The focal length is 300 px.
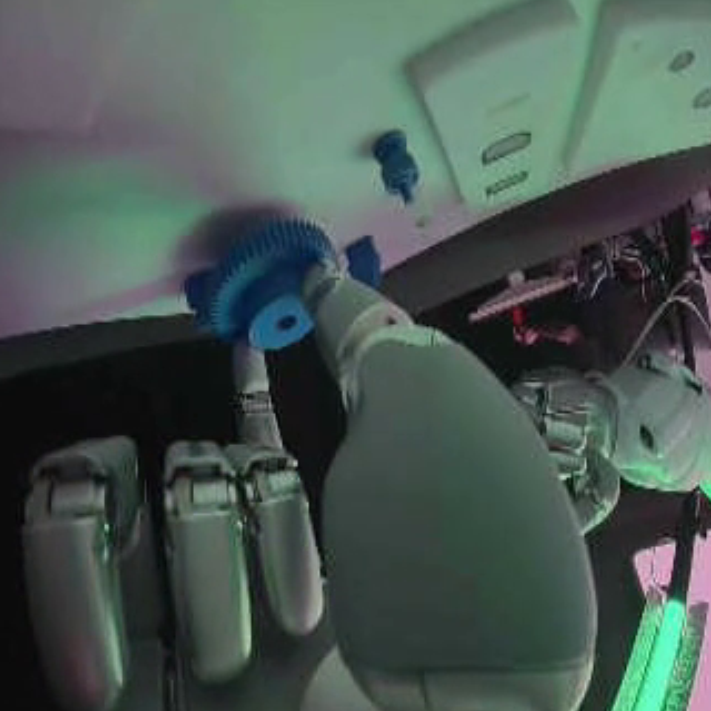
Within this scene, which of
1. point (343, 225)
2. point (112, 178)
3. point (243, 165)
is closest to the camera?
point (112, 178)

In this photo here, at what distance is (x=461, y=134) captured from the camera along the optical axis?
101mm

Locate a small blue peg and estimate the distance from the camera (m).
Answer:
(396,163), 0.106 m

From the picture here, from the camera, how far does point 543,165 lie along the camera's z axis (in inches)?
5.51

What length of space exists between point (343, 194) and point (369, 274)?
2.25 inches

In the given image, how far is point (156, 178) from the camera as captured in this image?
0.074 meters

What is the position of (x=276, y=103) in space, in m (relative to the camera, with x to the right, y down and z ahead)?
(-0.020, -0.058, 0.073)

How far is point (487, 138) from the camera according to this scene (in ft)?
0.352

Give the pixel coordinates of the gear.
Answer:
(263, 285)

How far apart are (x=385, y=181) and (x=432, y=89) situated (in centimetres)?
3.6

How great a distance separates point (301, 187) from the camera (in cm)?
11.6

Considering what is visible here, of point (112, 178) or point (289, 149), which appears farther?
point (289, 149)

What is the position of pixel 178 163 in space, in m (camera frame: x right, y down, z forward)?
(-0.051, -0.048, 0.074)

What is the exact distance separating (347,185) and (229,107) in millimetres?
67

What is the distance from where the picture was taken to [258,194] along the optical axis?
0.354 ft

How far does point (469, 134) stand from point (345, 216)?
0.072 metres

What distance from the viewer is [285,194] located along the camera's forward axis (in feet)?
0.380

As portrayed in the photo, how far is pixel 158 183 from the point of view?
0.076m

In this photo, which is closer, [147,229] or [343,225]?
[147,229]
